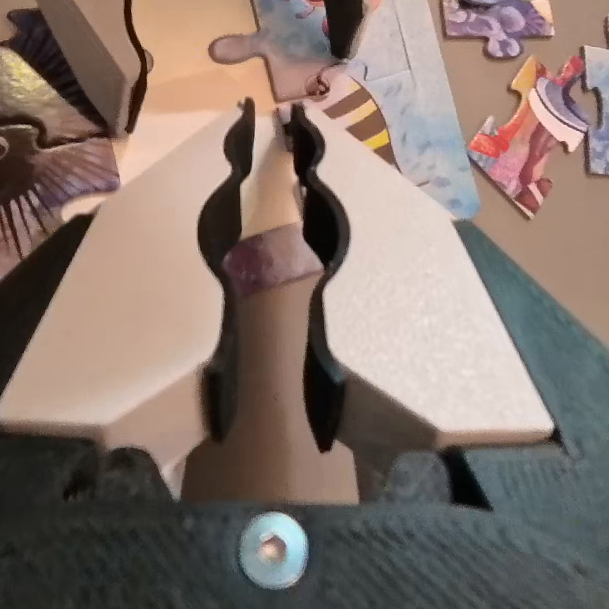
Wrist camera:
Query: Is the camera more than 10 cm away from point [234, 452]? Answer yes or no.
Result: yes
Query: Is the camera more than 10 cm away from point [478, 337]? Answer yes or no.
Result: no
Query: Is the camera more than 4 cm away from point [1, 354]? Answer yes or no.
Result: yes
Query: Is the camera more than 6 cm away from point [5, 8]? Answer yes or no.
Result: yes
